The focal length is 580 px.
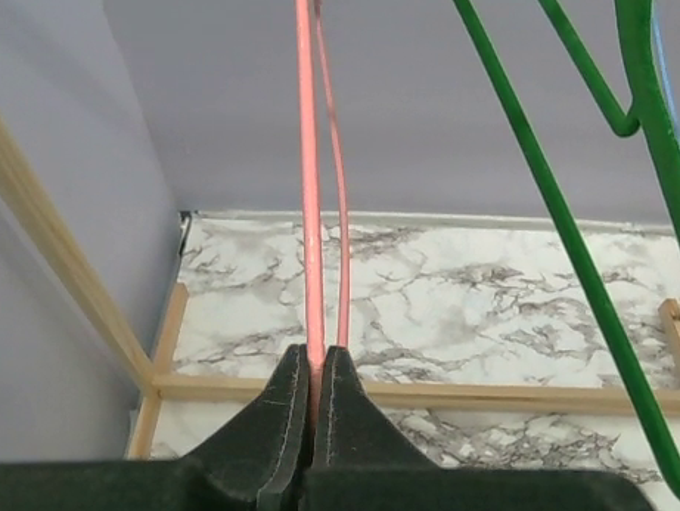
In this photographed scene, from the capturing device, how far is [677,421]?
606mm

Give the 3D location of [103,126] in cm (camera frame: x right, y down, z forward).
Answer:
(-23.7, -12.9, 58.6)

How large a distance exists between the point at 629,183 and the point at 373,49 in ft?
1.235

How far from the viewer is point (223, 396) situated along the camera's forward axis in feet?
2.030

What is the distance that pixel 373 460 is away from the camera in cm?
7.6

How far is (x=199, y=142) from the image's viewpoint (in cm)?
72.4

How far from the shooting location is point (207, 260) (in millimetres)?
749

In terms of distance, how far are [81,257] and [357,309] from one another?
0.343 meters

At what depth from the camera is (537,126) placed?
0.677 meters

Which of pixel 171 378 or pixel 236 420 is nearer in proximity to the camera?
pixel 236 420

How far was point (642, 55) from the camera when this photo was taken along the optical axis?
0.208m

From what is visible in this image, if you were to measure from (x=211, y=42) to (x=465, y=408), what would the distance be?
47.2 cm

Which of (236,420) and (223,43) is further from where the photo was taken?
(223,43)

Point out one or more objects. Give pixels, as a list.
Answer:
- pink hanger (307,145)

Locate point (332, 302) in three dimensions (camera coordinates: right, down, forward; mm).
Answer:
(-9, 58, 709)

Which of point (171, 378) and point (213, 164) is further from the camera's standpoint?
point (213, 164)

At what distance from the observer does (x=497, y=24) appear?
58.5 cm

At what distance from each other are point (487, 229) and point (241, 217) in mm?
334
